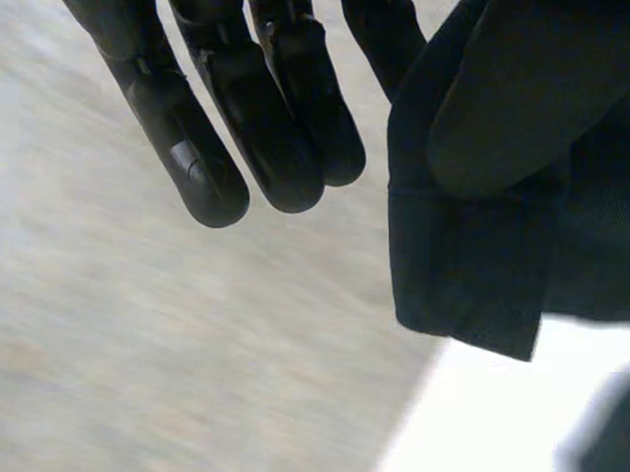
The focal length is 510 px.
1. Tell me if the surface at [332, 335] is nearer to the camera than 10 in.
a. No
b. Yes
a. No
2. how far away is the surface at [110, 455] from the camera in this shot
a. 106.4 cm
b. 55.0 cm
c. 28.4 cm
b. 55.0 cm
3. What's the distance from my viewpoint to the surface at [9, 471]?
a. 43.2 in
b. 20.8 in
b. 20.8 in
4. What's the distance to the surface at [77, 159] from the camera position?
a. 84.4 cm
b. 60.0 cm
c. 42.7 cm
b. 60.0 cm
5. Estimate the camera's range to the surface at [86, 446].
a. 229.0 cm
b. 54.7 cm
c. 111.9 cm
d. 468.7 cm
b. 54.7 cm
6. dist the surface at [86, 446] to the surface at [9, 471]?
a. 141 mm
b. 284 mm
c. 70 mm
c. 70 mm
